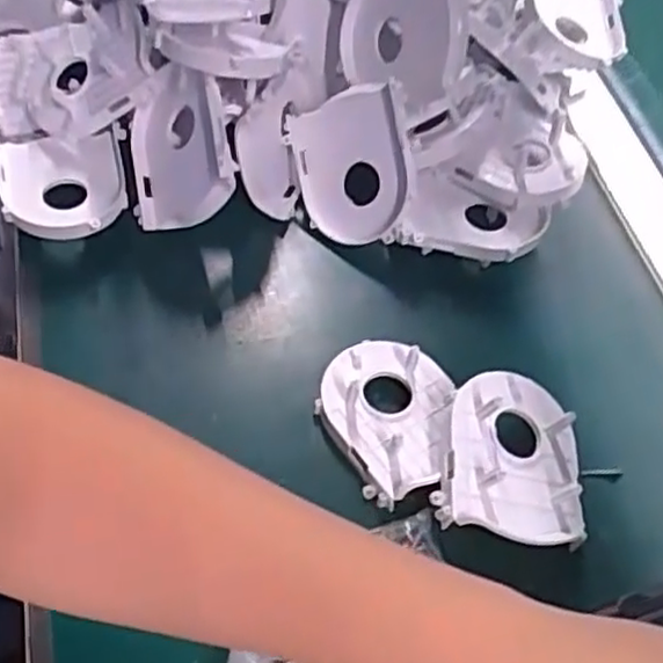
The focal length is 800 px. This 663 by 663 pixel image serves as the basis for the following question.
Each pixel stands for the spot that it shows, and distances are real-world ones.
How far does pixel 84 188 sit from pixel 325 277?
0.14 m

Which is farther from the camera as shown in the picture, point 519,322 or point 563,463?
point 519,322

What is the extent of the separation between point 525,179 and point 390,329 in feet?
0.35

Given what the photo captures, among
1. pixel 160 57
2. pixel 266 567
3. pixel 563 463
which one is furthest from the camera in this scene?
pixel 160 57

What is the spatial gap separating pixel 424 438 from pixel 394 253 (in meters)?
0.12

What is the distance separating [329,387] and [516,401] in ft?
0.29

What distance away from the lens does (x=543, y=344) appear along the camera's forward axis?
0.43 metres

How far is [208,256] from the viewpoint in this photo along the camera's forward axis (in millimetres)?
439

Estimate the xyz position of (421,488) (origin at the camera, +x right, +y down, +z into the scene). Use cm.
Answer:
(4.0, 7.0, 35.6)

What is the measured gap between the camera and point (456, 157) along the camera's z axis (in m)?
0.45

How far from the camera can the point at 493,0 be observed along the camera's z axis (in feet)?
1.55

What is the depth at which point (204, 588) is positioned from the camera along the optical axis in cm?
25.6

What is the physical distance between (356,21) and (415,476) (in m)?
0.26

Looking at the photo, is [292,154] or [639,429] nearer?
[639,429]

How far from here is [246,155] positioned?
42.1cm

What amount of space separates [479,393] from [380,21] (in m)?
0.22

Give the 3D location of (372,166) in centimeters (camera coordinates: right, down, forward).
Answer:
(2.2, -8.9, 44.3)

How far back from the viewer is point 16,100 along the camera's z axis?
458mm

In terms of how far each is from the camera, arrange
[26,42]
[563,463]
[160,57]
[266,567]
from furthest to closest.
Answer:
[26,42]
[160,57]
[563,463]
[266,567]

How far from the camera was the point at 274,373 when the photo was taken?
0.41 metres

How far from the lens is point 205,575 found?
0.26 meters

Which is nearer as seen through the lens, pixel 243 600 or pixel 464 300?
pixel 243 600

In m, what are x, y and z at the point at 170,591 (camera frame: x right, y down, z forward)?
(-0.053, 0.086, 0.260)
